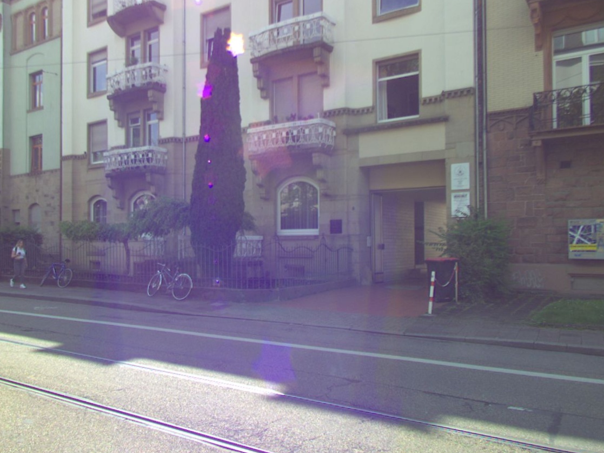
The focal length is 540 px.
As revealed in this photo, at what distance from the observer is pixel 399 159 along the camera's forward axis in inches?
701

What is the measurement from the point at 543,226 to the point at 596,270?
162 cm

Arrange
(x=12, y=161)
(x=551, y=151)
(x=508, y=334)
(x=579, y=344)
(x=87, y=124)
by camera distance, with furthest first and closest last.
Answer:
(x=12, y=161) → (x=87, y=124) → (x=551, y=151) → (x=508, y=334) → (x=579, y=344)

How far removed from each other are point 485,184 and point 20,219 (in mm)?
23716

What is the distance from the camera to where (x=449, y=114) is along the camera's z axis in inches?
675

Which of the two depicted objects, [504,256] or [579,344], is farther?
[504,256]

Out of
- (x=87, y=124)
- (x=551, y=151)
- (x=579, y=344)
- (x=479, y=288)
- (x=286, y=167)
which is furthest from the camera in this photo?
(x=87, y=124)

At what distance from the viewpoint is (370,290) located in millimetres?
17283

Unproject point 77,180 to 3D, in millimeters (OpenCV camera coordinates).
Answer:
(-11282, -2281, 25768)

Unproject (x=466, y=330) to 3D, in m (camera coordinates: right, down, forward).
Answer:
(2.85, 1.81, 10.26)

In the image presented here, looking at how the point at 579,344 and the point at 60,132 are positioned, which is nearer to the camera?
the point at 579,344

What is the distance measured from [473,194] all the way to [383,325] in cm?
730

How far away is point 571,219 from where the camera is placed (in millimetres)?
15562

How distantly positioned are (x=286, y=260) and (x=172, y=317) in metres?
8.04

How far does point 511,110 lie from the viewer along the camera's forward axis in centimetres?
1649

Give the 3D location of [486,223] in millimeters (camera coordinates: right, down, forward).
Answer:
(4660, -74, 15014)

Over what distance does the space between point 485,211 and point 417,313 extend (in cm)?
532

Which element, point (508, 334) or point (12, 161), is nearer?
point (508, 334)

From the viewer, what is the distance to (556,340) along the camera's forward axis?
932 centimetres

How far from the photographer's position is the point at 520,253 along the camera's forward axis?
1636cm

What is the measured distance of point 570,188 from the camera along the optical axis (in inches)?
625

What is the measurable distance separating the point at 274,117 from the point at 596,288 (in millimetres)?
10382

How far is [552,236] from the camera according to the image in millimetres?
16021
